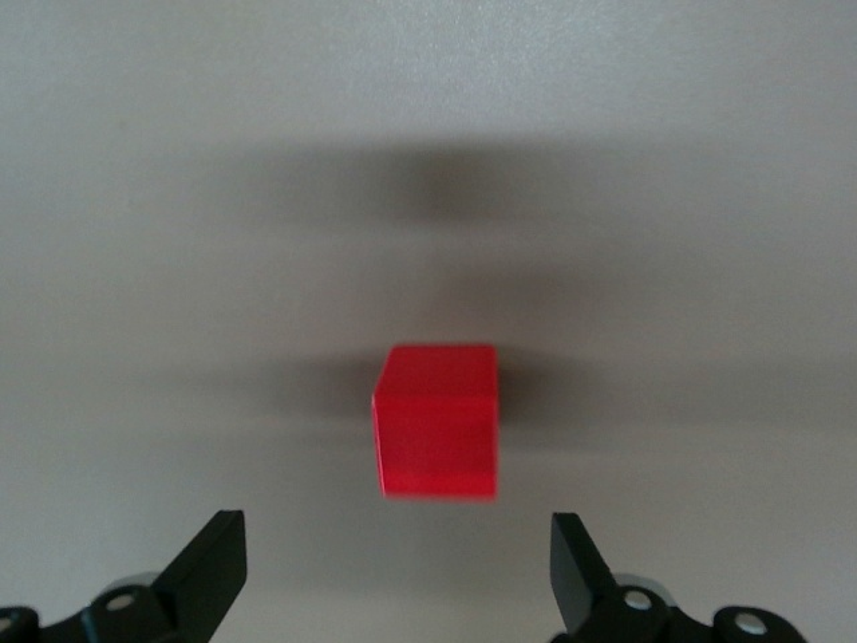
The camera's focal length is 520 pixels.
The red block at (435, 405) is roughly 4.5 cm across.
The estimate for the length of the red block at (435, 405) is 6.4 cm.
